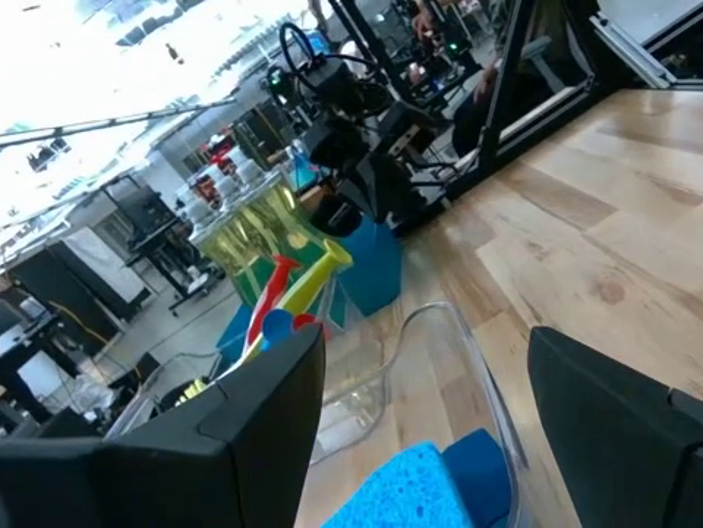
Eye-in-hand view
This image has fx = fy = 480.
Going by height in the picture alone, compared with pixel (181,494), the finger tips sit higher.
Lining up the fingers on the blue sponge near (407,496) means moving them 0 cm left and 14 cm down.
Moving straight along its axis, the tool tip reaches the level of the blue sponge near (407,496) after 10 cm.
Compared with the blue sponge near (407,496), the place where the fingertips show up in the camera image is higher.
